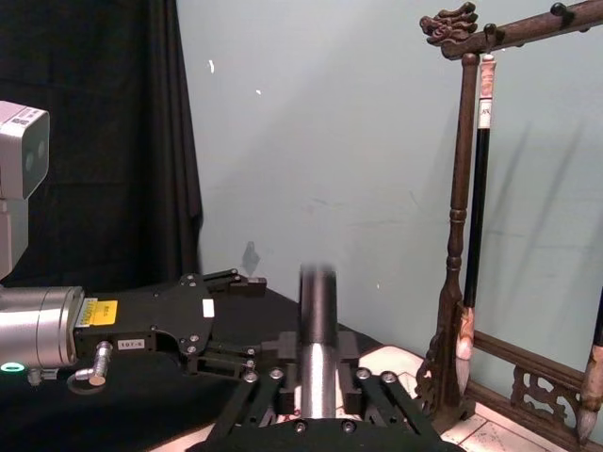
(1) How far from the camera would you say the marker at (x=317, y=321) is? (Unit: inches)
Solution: The camera is separated from the marker at (x=317, y=321) by 6.0 inches.
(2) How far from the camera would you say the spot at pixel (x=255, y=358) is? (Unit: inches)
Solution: The camera is separated from the spot at pixel (x=255, y=358) by 10.7 inches.
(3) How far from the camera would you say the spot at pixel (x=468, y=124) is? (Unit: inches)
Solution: The camera is separated from the spot at pixel (x=468, y=124) by 11.3 inches.
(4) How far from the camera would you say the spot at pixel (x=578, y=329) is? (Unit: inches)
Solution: The camera is separated from the spot at pixel (x=578, y=329) by 13.2 inches.
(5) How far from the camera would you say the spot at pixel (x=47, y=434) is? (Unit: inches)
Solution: The camera is separated from the spot at pixel (x=47, y=434) by 13.6 inches.
